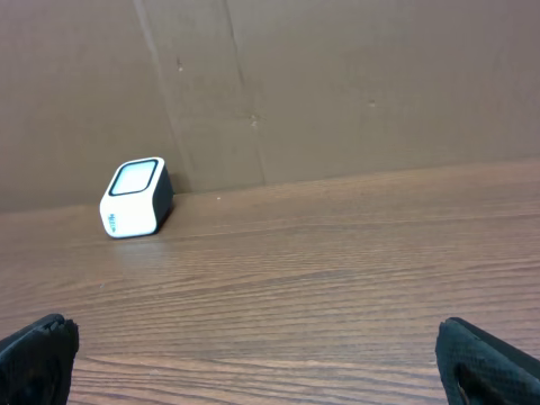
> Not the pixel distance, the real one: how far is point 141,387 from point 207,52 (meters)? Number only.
0.473
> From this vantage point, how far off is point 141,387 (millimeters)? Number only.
311
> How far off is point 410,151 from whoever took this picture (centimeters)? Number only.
58.4
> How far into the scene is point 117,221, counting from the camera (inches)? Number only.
22.0
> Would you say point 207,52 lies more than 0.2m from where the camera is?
Yes
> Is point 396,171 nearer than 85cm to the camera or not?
Yes
